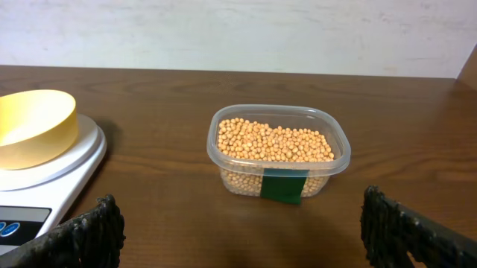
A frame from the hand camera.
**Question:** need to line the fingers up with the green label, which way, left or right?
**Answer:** Right.

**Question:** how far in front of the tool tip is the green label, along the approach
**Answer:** 15.1 cm.

